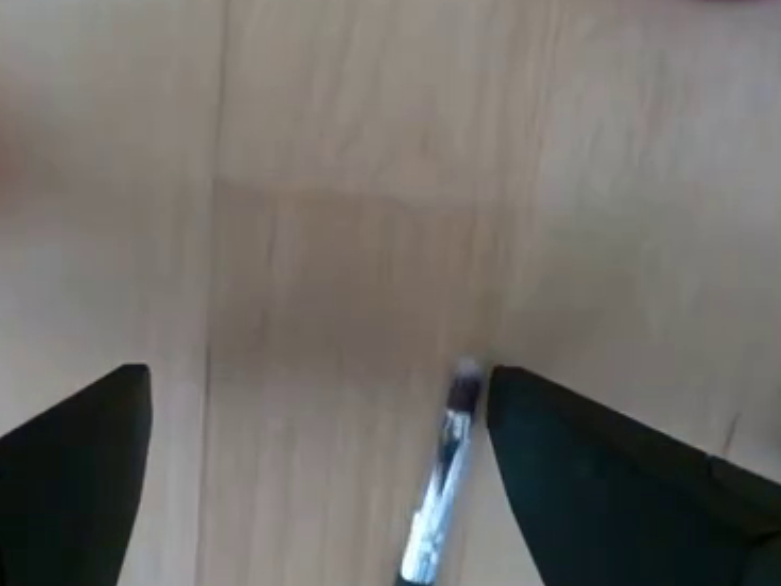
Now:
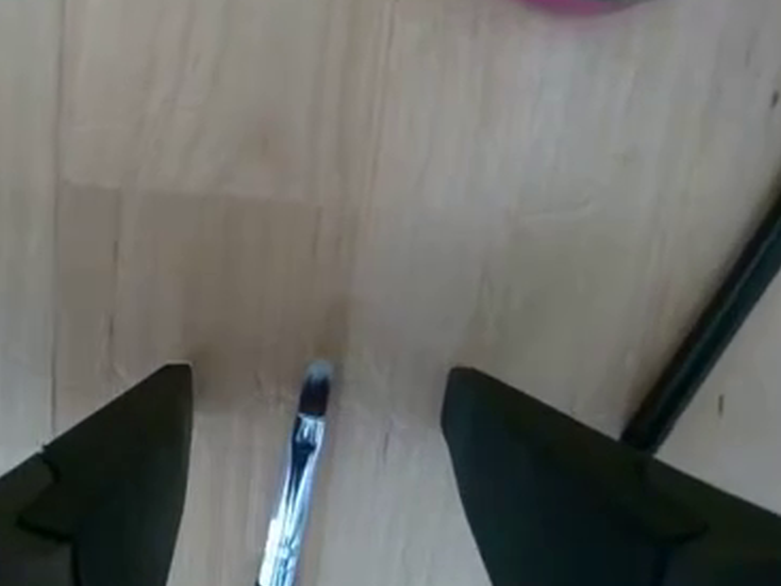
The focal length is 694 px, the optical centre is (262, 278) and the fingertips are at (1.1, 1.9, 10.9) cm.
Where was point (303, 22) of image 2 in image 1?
[465, 21]
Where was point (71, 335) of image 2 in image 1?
[225, 330]
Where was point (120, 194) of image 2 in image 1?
[275, 192]
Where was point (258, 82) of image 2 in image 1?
[417, 80]
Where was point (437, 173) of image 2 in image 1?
[602, 168]
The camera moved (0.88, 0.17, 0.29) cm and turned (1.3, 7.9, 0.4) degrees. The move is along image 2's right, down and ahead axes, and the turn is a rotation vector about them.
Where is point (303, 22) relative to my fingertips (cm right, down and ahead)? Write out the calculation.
In image 1: (465, 21)
Lens distortion: small
With the camera's turn undone = (465, 21) rotated by (-1.3, -7.9, -0.4) degrees = (362, 45)
Disparity in x = 362 - 303 = 59 px
Pixels from centre = 362 - 262 = 100 px
Depth = (focal length · move right - pixels from centre · move ahead) / disparity = (694 · 0.88 - 100 · 0.29) / 59 = (610.72 - 29) / 59 = 581.72 / 59 = 9.9 cm
Right of the camera = (x - centre x) · depth / focal length = (303 - 262) · 9.9 / 694 = 0.6 cm
Down from the camera = (y - centre y) · depth / focal length = (22 - 278) · 9.9 / 694 = -3.7 cm
Offset = (right, down, depth) - fingertips = (0.6, -3.7, 9.9) - (1.1, 1.9, 10.9) = (-0.5, -5.6, -1.0) cm
Between the fingers? no
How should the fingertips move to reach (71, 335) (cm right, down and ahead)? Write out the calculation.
In image 1: (225, 330)
Lens distortion: small
With the camera's turn undone = (225, 330) rotated by (-1.3, -7.9, -0.4) degrees = (128, 348)
Disparity in x = 128 - 71 = 57 px
Pixels from centre = 128 - 262 = -134 px
Depth = (focal length · move right - pixels from centre · move ahead) / disparity = (694 · 0.88 - (-134) · 0.29) / 57 = (610.72 - (-38.86)) / 57 = 649.58 / 57 = 11.4 cm
Right of the camera = (x - centre x) · depth / focal length = (71 - 262) · 11.4 / 694 = -3.1 cm
Down from the camera = (y - centre y) · depth / focal length = (335 - 278) · 11.4 / 694 = 0.9 cm
Offset = (right, down, depth) - fingertips = (-3.1, 0.9, 11.4) - (1.1, 1.9, 10.9) = (-4.2, -1.0, 0.5) cm
Between the fingers? maybe
